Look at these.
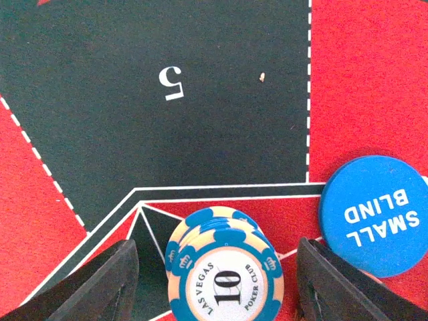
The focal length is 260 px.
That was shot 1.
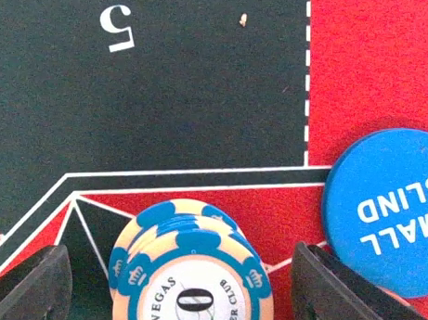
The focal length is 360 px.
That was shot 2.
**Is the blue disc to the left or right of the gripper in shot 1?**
Right

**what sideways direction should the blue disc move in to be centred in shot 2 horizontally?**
Left

